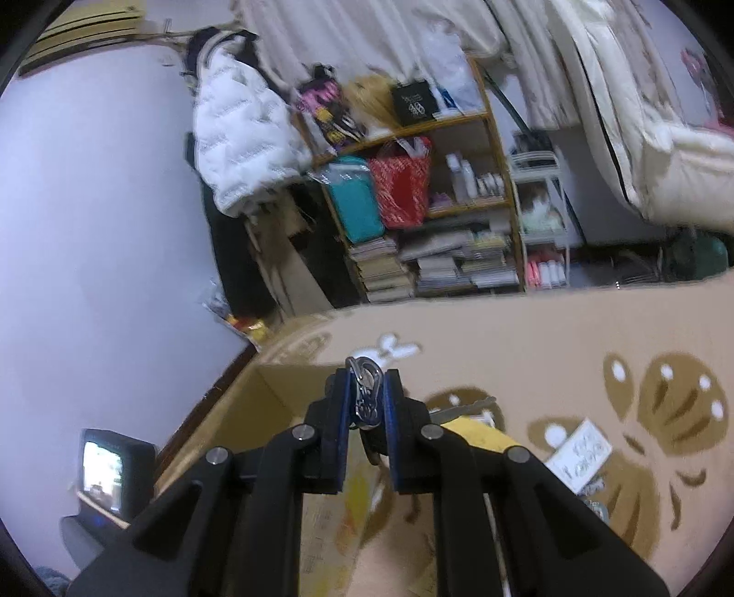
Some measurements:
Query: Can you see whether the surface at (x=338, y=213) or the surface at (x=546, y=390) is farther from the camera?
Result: the surface at (x=338, y=213)
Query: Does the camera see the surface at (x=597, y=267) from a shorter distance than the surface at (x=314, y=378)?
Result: no
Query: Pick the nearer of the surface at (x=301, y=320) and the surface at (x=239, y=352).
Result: the surface at (x=301, y=320)
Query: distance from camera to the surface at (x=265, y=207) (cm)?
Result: 101.9 centimetres
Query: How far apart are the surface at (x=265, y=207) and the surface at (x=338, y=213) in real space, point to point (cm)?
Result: 29.3 centimetres
